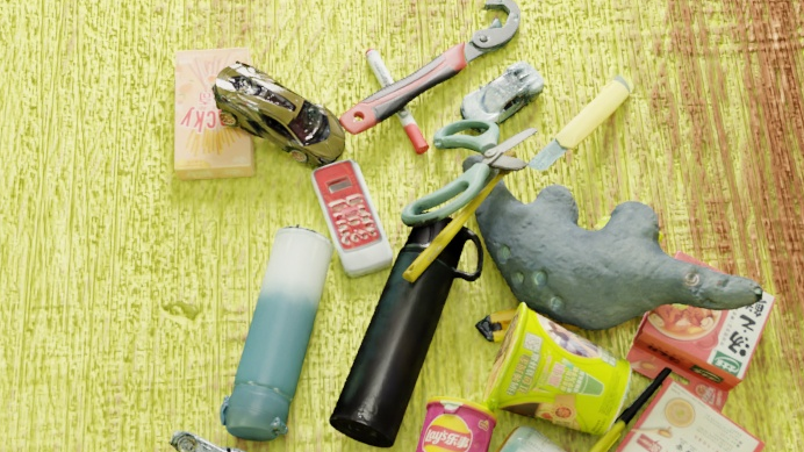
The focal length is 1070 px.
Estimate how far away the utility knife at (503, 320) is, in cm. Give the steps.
Opposite edges: (486, 340), (577, 327)
Actual size parallel to the image plane: about 9.6 cm
Size in the image = sqrt((577 - 486)^2 + (340 - 327)^2) = 92 px
Depth = focal length * actual size / size in the image = 1070 * 9.6 / 92 = 111.7 cm
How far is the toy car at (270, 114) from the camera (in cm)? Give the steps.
Opposite edges: (214, 83), (344, 148)
Actual size parallel to the image plane: about 15.9 cm
Size in the image = sqrt((344 - 214)^2 + (148 - 83)^2) = 145 px
Depth = focal length * actual size / size in the image = 1070 * 15.9 / 145 = 117.3 cm
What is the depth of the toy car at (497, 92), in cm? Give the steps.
Opposite edges: (463, 119), (536, 69)
Actual size parallel to the image plane: about 9.9 cm
Size in the image = sqrt((536 - 463)^2 + (119 - 69)^2) = 88 px
Depth = focal length * actual size / size in the image = 1070 * 9.9 / 88 = 120.4 cm
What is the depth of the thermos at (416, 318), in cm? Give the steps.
Opposite edges: (464, 229), (355, 441)
Actual size parallel to the image plane: about 24.0 cm
Size in the image = sqrt((464 - 355)^2 + (441 - 229)^2) = 238 px
Depth = focal length * actual size / size in the image = 1070 * 24.0 / 238 = 107.9 cm
